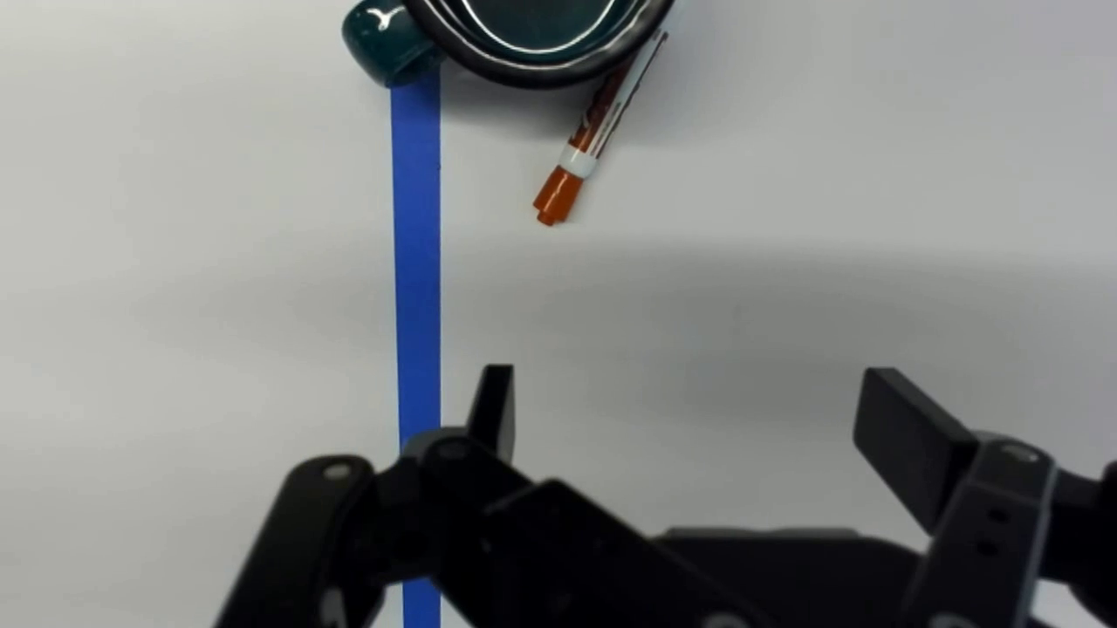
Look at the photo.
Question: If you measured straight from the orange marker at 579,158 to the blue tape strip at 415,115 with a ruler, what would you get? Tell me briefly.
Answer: roughly 8.2 cm

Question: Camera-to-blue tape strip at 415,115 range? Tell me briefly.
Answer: That's 31.0 cm.

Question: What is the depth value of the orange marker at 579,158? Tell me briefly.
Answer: Around 30.8 cm.

